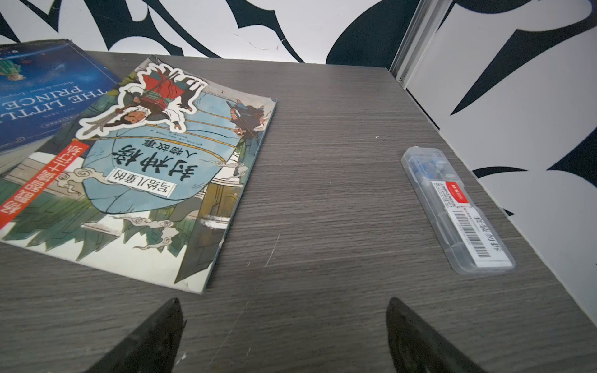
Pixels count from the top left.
[INFO] the picture book at [155, 168] camera range: 193 millimetres
[INFO] the picture book at [155, 168] vertical displacement from end effector boresight, wrist camera: up 16 millimetres
[INFO] side offset from the jaws to the picture book at [155, 168]: left 118 millimetres
